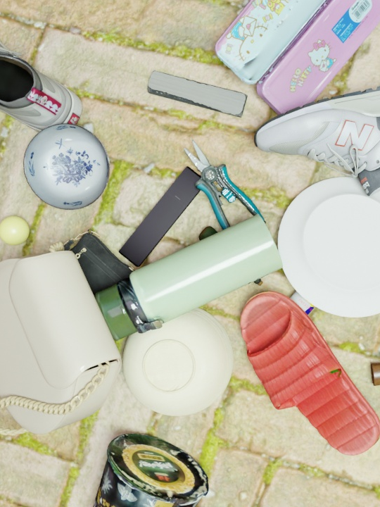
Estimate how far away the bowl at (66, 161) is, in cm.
86.6
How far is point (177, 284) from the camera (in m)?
0.761
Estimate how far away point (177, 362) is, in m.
0.799
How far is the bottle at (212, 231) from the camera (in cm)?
86.0
